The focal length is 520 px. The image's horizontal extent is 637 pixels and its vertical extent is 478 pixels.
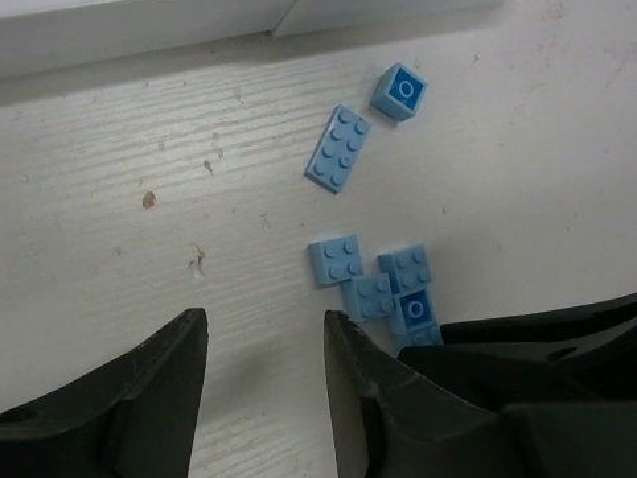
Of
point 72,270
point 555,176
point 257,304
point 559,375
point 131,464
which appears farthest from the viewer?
point 555,176

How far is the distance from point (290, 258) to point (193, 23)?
8.7 centimetres

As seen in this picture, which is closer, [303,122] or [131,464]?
[131,464]

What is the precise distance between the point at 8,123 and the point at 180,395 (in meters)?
0.111

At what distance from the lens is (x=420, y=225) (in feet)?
0.728

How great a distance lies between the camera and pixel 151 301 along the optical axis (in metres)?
0.173

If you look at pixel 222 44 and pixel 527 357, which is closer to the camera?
pixel 527 357

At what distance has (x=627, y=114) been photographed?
282 mm

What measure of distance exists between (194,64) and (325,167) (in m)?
0.061

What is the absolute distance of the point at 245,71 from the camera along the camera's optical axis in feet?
0.638

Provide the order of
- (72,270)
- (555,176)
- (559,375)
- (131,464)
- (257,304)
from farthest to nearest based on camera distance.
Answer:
1. (555,176)
2. (257,304)
3. (72,270)
4. (559,375)
5. (131,464)

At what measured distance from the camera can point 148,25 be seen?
15.9cm

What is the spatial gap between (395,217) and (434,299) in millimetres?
39

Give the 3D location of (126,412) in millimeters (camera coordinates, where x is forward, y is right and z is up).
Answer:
(75, -29, -26)

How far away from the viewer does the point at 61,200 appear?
0.164 meters

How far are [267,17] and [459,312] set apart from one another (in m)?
0.141

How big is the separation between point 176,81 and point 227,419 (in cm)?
12.2

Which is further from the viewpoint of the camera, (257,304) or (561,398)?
(257,304)

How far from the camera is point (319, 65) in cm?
20.8

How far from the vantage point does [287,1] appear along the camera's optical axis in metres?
0.175

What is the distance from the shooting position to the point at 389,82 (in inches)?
8.18

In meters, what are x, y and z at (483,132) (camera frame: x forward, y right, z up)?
(0.240, 0.074, 0.048)

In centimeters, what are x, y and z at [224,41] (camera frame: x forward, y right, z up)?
(19.2, -3.5, 7.3)
